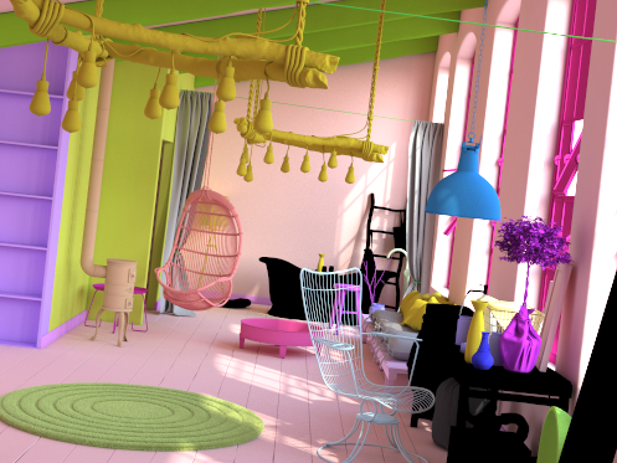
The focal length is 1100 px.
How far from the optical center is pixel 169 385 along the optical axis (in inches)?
363

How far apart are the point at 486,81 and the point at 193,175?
4.31 m

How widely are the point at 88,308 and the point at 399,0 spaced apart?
191 inches

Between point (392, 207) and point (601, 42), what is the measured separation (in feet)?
29.6

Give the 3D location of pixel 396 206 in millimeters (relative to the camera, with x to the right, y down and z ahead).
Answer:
(1257, -356, 15680)

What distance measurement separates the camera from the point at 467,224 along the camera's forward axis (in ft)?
36.7

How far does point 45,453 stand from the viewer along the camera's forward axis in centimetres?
675

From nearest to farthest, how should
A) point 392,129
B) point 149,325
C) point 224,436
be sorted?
point 224,436 < point 149,325 < point 392,129

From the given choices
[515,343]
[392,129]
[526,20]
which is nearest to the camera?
[515,343]

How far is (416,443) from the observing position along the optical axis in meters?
8.09

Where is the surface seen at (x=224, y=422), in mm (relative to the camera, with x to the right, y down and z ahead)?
(-600, 1358, 7893)

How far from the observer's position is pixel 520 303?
28.1ft

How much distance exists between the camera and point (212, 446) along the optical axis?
7.28 m

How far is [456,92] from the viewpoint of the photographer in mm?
13374

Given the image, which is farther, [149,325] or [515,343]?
[149,325]

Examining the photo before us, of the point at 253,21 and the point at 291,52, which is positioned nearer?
the point at 291,52

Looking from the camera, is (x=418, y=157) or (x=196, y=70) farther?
(x=418, y=157)

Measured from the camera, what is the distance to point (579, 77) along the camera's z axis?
26.5ft

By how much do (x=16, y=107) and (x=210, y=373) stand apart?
122 inches

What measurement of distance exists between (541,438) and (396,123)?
972 cm

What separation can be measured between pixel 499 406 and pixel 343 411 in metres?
1.25

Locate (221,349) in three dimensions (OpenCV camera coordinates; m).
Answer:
(-0.89, 1.21, 11.39)

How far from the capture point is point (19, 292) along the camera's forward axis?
10.5 metres
